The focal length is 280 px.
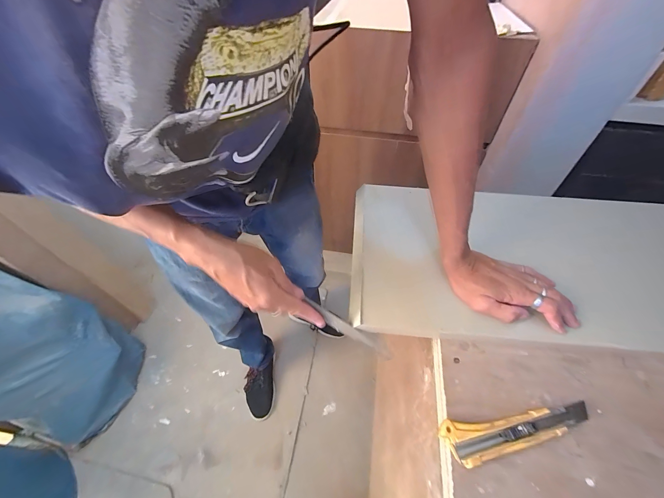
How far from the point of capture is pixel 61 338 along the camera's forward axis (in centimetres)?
81.6

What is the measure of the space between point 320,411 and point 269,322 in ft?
1.276

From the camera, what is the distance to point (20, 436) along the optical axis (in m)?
0.883

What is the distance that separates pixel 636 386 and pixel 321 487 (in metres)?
0.857

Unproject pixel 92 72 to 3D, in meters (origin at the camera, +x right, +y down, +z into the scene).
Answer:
(-0.122, -0.090, 0.143)

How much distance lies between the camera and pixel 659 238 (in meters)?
0.542

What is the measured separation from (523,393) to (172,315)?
1.278 meters

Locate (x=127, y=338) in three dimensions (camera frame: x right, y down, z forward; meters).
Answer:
(-0.770, 0.336, 1.062)

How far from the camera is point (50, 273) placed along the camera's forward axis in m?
0.850

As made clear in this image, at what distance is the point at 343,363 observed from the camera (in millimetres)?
1091

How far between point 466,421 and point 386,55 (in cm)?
86.3

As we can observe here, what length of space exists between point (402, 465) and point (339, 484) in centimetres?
54.9

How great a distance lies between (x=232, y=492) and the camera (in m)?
0.822

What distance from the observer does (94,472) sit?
0.825 metres

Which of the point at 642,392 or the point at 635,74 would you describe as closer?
the point at 642,392

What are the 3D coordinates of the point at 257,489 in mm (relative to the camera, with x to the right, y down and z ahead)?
(-221, 714, 836)

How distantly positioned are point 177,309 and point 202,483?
2.156 feet

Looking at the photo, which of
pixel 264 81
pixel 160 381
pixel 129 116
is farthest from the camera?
pixel 160 381

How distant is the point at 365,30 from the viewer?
77.2cm

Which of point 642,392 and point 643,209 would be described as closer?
point 642,392

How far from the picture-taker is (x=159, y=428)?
3.065 feet

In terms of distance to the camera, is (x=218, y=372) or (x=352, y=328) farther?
(x=218, y=372)

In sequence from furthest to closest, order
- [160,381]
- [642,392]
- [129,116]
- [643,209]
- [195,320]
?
[195,320] → [160,381] → [643,209] → [642,392] → [129,116]
